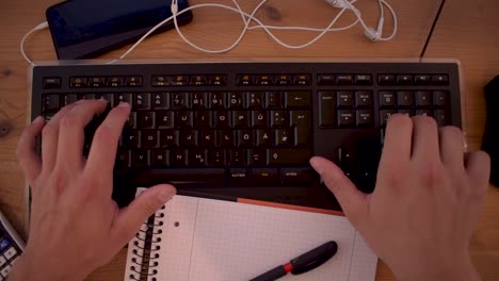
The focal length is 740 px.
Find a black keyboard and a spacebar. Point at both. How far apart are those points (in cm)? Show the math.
Black keyboard: pixel (252, 120), depth ≈ 77.9 cm
Spacebar: pixel (184, 176), depth ≈ 77.3 cm
Difference in the image plane ≈ 9.1 cm
Depth difference = 77.9 - 77.3 = 0.6 cm
Distance = sqrt(difference in the image plane^2 + depth difference^2) = sqrt(9.1^2 + 0.6^2) = 9.1 cm
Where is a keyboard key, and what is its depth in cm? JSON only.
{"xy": [288, 156], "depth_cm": 77.8}
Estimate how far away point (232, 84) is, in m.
0.784
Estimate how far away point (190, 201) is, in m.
0.778
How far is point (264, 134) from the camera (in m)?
0.778
